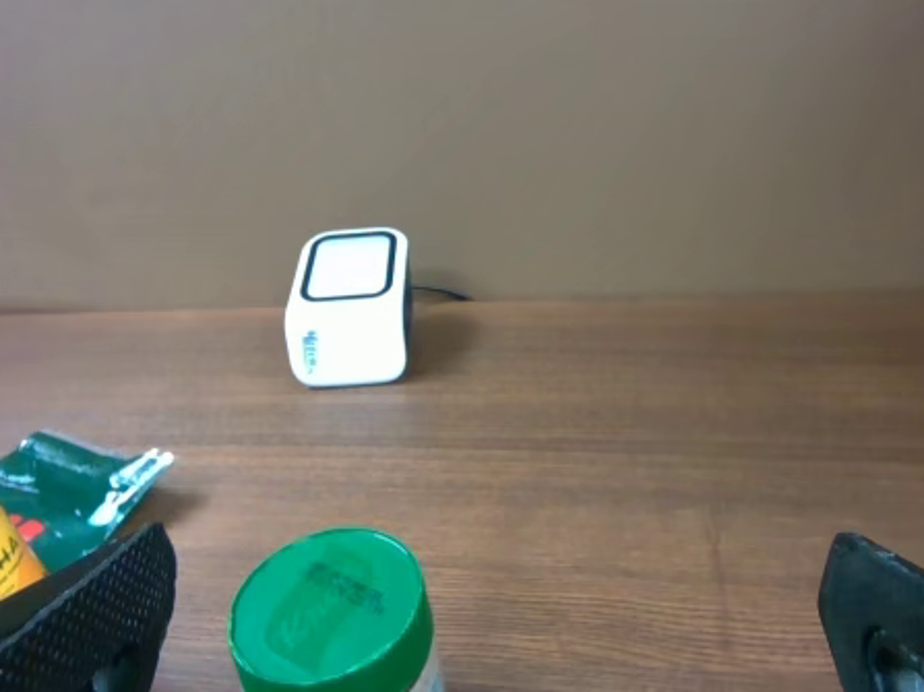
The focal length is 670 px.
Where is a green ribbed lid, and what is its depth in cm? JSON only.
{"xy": [331, 631], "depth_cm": 21.1}
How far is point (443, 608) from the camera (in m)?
0.319
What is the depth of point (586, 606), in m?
0.314
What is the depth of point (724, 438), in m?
0.424
